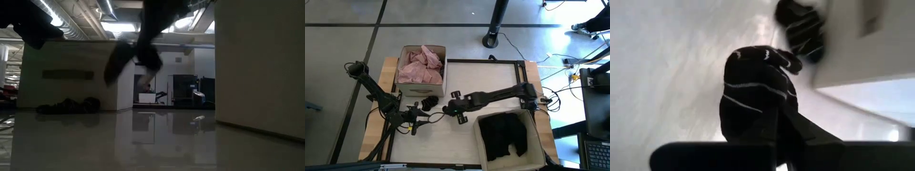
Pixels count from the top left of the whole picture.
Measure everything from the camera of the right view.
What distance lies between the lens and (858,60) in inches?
8.20

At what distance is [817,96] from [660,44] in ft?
0.927

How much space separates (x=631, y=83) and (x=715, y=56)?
11.9 cm

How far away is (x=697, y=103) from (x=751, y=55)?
0.145 meters

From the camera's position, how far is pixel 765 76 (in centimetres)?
11.9

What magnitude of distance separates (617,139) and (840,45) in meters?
0.346

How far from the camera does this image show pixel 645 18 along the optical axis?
0.707 ft

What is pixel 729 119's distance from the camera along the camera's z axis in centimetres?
12.4

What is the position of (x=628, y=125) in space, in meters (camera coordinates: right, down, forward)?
(-0.175, 0.053, 0.197)

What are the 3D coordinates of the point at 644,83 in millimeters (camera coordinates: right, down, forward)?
(-163, -2, 207)

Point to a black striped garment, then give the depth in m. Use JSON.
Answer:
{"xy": [754, 92], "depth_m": 0.117}

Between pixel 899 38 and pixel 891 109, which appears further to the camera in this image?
pixel 891 109

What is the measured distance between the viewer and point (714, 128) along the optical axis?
0.234 meters

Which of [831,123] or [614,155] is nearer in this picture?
[614,155]

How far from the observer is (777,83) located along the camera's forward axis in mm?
117

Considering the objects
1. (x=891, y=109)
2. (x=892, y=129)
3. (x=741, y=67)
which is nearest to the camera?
(x=741, y=67)

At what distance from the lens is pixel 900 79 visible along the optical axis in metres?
0.158

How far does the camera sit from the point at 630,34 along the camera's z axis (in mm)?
207
